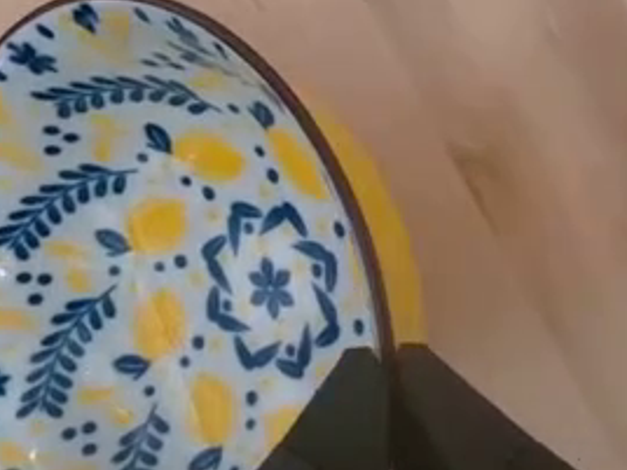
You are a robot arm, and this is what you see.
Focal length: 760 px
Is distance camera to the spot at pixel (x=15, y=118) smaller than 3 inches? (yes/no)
No

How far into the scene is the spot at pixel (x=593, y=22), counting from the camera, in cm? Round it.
Approximately 17 centimeters

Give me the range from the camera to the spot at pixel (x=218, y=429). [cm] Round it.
Approximately 17 centimeters

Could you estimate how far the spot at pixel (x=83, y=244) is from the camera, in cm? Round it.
Approximately 18 centimeters

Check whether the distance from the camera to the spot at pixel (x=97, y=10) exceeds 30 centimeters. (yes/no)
No

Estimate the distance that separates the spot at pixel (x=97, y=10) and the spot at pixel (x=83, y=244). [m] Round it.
Approximately 0.06 meters

